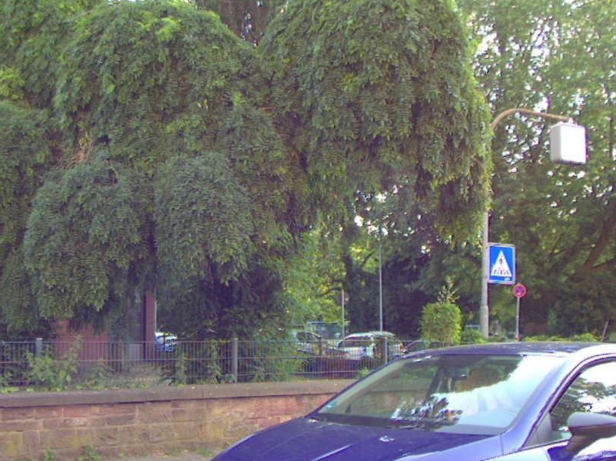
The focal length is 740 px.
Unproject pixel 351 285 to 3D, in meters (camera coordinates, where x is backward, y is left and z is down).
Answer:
(-43.80, -2.38, 3.04)

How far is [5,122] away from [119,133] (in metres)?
1.53

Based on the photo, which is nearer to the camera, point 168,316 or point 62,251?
point 62,251

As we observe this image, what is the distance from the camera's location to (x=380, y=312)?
40.9 metres

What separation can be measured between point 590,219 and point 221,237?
2968 cm

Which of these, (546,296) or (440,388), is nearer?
(440,388)

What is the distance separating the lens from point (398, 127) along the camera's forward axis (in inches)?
333

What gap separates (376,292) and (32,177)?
99.7ft

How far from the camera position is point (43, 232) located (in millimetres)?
7856

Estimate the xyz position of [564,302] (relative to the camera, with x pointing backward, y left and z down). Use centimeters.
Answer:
(-3041, -949, 271)

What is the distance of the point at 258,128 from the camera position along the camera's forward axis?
8542 millimetres

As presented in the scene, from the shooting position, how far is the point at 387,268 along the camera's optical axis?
4200cm

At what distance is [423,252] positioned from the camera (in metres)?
42.1

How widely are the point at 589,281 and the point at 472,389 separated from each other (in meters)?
25.9

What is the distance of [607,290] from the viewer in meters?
29.8

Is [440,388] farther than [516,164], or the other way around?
[516,164]

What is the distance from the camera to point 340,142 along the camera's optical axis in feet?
27.9

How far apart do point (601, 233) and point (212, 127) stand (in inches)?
1125

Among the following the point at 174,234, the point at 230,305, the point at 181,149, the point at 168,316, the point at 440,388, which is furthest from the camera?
the point at 168,316

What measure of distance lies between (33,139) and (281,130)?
3.02 m

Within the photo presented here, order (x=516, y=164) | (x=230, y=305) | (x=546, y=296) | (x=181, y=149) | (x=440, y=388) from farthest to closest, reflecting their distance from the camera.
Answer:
(x=516, y=164) > (x=546, y=296) > (x=230, y=305) > (x=181, y=149) > (x=440, y=388)

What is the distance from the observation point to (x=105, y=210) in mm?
7968

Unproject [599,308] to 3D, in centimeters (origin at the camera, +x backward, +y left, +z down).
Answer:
(-3007, -1058, 289)
